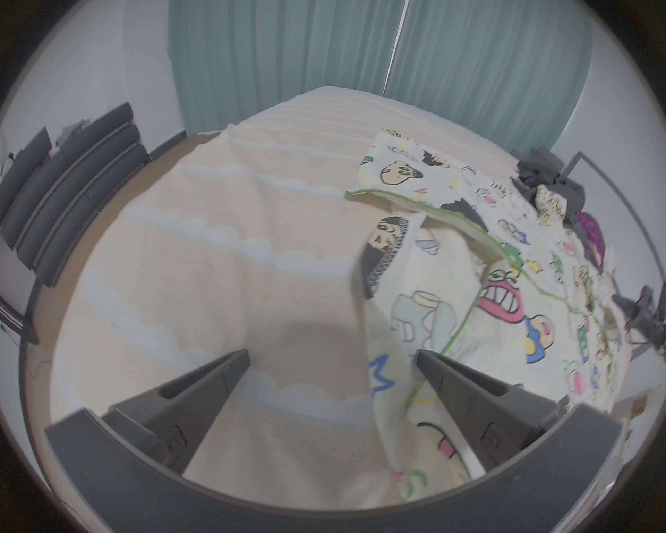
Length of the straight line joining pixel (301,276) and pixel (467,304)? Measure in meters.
0.104 meters
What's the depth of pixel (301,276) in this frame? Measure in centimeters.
9.9 centimeters
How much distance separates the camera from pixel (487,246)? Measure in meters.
0.117 meters
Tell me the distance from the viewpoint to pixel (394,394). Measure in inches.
2.6 inches
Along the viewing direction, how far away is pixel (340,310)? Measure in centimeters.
8.9 centimeters
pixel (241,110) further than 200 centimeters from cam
no
